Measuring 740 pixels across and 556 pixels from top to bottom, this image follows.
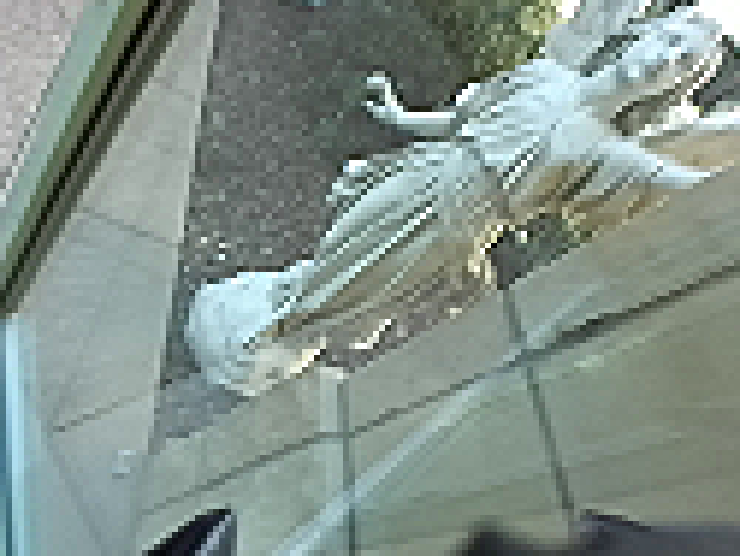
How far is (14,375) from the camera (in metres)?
1.084

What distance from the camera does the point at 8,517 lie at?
104.3 cm

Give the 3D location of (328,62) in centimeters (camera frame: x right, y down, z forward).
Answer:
(-3.4, -17.6, 43.4)

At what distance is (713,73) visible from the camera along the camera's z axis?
267 millimetres

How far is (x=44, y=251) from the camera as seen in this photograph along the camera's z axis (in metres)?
0.966

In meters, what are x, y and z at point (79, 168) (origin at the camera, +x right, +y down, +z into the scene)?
(-0.473, -0.179, 0.843)

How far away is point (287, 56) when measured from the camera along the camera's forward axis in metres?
0.460

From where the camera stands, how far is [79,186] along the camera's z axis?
862 mm

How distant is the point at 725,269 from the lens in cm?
27.2

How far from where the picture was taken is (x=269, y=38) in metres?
0.469

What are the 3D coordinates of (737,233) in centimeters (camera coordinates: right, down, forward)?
(17.6, -2.1, 26.9)

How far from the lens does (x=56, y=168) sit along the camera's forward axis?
85.4cm
